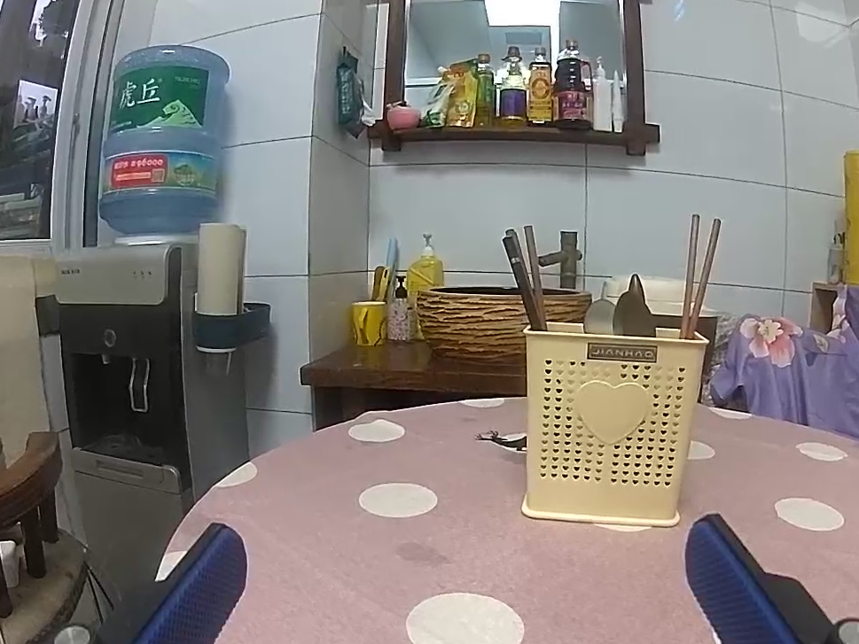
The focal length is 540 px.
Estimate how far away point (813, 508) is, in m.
0.423
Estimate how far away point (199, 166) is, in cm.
93.1
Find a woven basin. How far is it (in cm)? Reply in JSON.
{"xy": [477, 322], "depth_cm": 105.8}
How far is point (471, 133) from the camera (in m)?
1.336
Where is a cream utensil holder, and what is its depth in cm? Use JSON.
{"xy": [610, 402], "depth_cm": 40.7}
